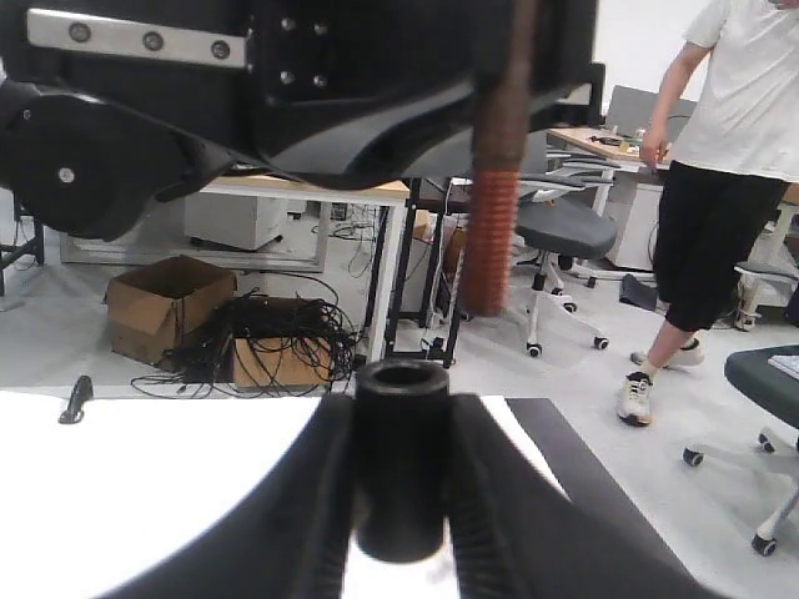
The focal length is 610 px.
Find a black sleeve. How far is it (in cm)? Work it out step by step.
Location: (400, 474)
Endpoints: (401, 360), (401, 563)
Size in the image = 563 - 360 = 203 px
True size: about 3.6 cm
Depth = focal length * true size / size in the image = 610 * 3.6 / 203 = 10.8 cm
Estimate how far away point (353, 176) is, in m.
0.168
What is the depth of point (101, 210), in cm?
26.7
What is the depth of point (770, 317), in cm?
335.5
